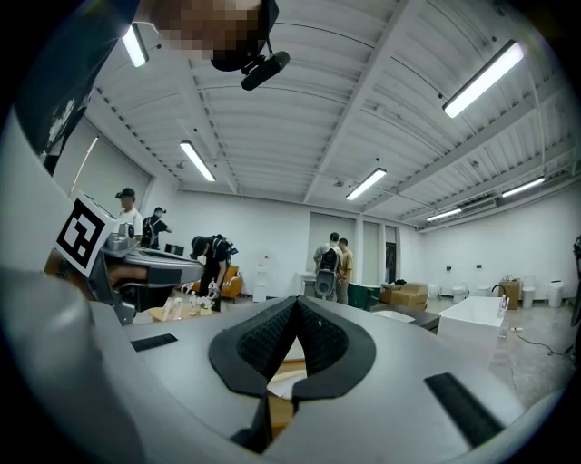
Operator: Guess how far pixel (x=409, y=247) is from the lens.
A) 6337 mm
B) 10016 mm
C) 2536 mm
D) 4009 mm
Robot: D
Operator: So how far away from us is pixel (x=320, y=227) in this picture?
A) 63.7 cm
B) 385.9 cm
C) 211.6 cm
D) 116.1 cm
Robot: B
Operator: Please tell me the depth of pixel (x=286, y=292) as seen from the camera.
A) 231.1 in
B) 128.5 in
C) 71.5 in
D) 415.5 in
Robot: B
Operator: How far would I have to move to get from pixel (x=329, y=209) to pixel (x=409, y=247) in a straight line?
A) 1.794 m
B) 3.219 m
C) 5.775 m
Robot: B
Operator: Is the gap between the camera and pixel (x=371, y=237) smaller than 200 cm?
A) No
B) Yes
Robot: A
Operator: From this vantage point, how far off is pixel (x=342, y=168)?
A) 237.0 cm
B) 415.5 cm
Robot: A
